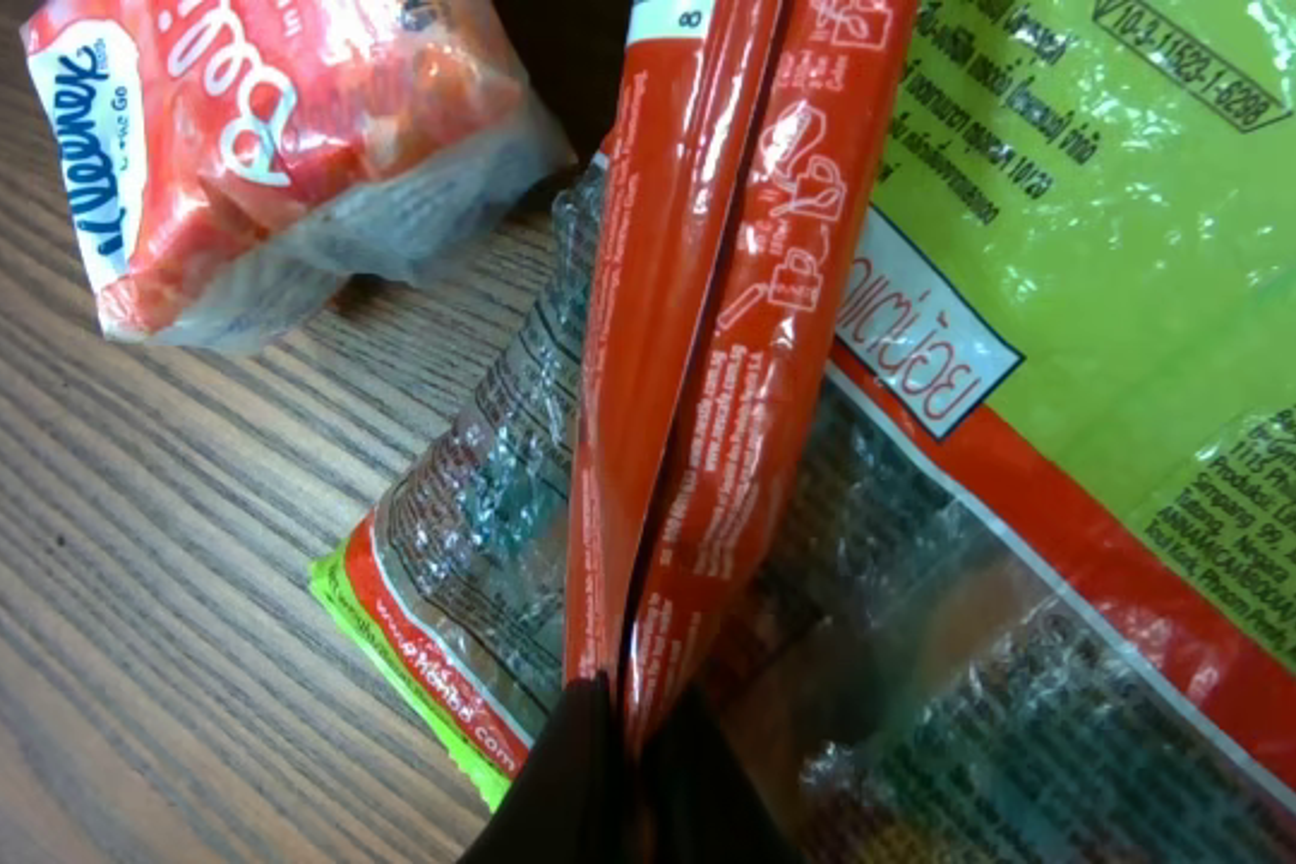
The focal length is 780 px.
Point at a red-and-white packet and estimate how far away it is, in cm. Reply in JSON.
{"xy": [303, 135], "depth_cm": 8.5}
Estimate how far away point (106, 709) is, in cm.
17.2
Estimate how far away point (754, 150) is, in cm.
7.4
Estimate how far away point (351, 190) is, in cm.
8.9
